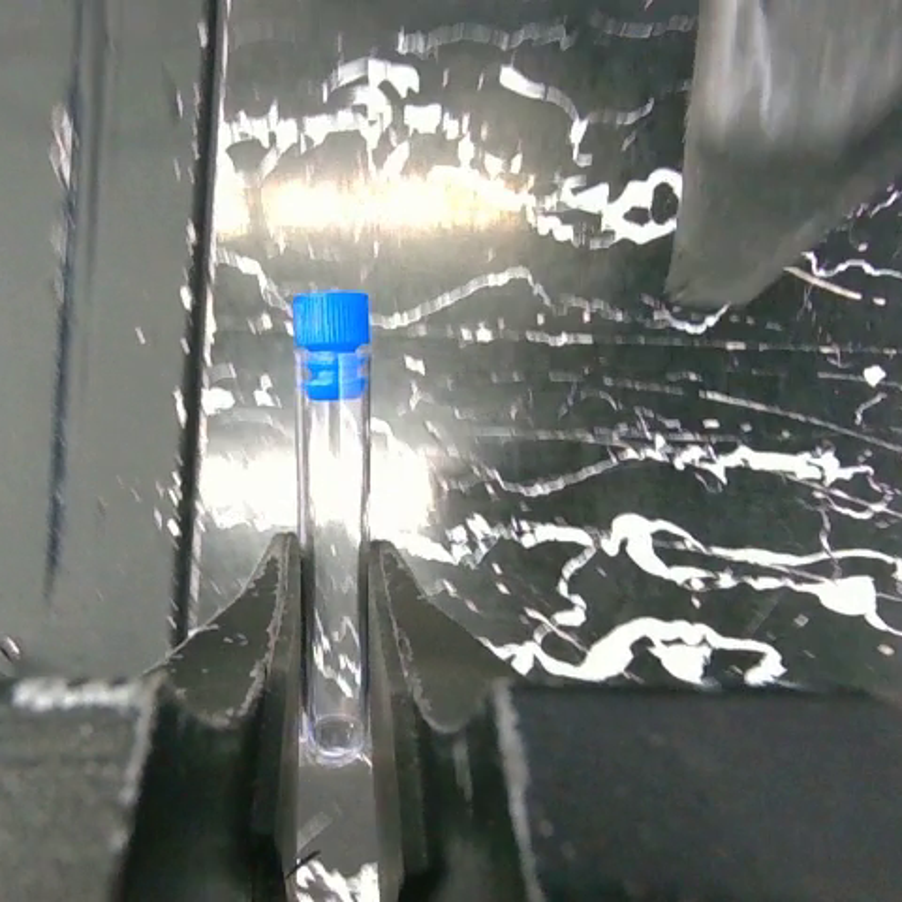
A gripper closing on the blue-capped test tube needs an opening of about 1 centimetre.
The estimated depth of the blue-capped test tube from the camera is 12 centimetres.
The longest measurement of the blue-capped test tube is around 8 centimetres.
